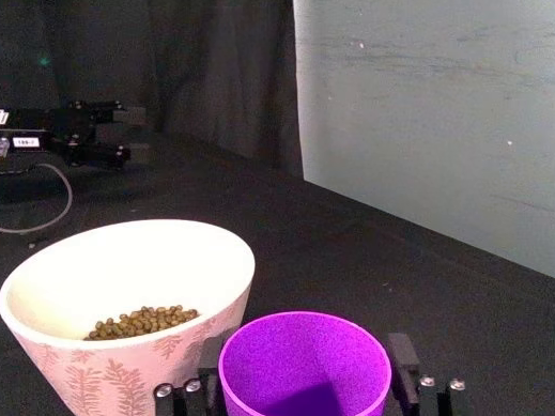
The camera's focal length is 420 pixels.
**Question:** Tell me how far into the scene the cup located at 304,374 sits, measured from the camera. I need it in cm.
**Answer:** 16.3 cm

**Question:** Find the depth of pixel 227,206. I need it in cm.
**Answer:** 51.9 cm

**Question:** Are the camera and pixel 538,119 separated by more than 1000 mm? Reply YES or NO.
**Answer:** NO

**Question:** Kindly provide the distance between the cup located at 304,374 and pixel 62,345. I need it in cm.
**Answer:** 10.0 cm

